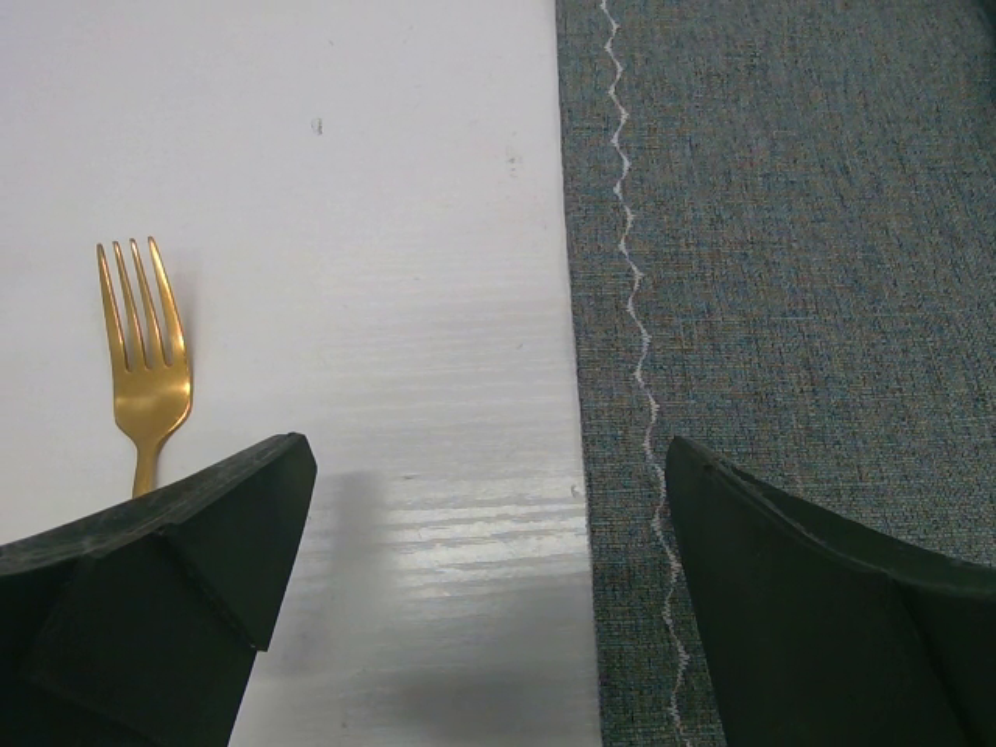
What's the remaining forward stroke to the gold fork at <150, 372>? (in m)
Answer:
0.042 metres
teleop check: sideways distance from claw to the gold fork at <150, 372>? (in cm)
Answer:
11.1 centimetres to the left
